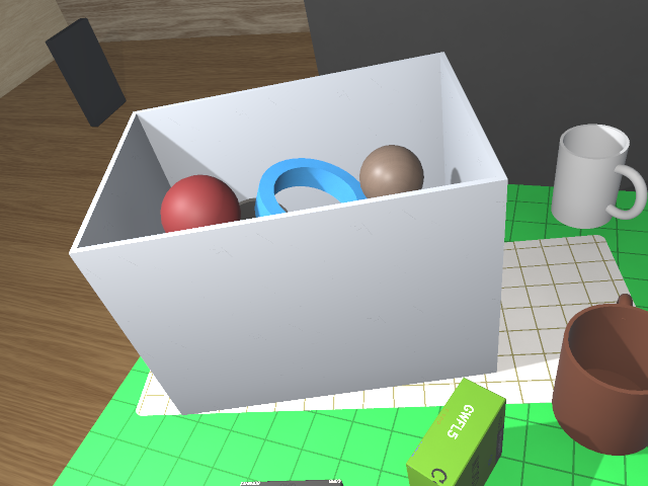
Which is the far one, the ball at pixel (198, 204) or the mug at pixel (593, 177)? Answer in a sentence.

Seen from the camera, of the ball at pixel (198, 204) and the mug at pixel (593, 177) the further one is the mug.

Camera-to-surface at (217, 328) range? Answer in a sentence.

The z-distance from the camera to the surface at (217, 328) is 433 millimetres.

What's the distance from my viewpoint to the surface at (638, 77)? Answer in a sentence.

The estimated depth of the surface at (638, 77) from the camera is 800 millimetres.

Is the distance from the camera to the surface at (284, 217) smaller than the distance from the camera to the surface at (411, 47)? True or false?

true

